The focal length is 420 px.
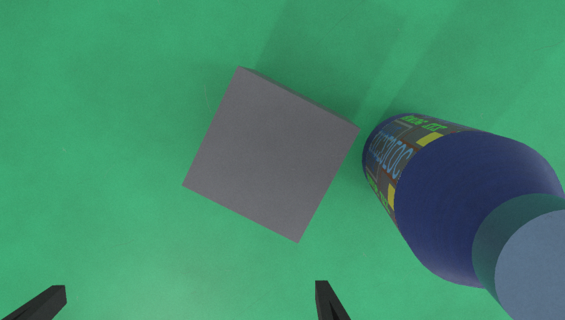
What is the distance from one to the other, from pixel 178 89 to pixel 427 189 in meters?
0.15

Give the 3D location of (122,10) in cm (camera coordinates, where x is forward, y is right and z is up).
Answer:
(22.4, -8.5, 8.0)

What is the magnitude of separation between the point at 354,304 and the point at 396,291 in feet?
0.08

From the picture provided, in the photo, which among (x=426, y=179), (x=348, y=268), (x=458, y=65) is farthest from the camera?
(x=348, y=268)

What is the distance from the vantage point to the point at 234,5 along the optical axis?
221 millimetres

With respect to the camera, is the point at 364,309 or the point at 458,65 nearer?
the point at 458,65

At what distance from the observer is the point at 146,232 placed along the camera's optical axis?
24.7 centimetres

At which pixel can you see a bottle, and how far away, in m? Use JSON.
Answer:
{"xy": [474, 209], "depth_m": 0.111}

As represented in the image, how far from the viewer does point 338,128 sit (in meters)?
0.17

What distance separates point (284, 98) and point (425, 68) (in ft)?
0.30

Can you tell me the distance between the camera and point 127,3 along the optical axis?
0.22m

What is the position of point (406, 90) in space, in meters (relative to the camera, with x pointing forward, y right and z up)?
(0.224, 0.066, 0.037)

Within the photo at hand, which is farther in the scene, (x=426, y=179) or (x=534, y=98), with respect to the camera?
(x=534, y=98)

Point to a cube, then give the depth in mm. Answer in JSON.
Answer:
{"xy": [270, 153], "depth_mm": 177}

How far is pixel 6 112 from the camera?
9.36 inches

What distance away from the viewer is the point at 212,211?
24.2 centimetres

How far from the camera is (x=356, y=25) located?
0.22m

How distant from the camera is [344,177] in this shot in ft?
0.77

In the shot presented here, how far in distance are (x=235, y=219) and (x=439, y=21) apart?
0.506 feet
